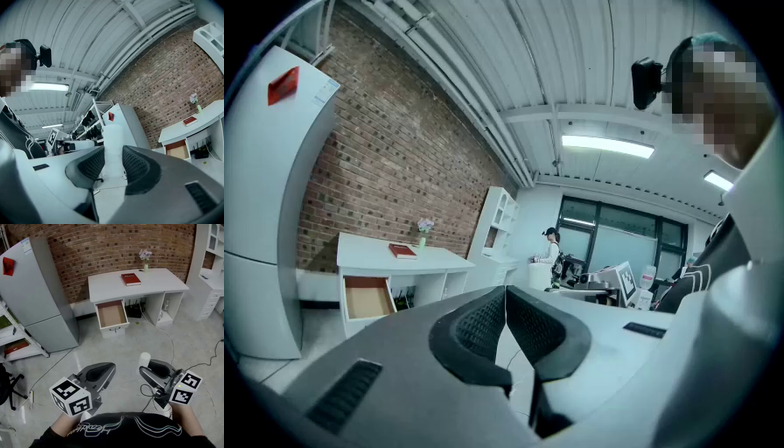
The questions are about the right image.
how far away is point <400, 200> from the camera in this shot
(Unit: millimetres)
About 1195 mm
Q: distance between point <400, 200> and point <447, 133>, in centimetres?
About 103.1 cm
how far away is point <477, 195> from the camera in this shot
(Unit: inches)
About 90.4 in
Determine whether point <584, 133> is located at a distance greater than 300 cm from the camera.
No
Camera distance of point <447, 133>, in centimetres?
About 146.4 cm
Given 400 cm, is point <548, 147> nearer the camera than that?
Yes
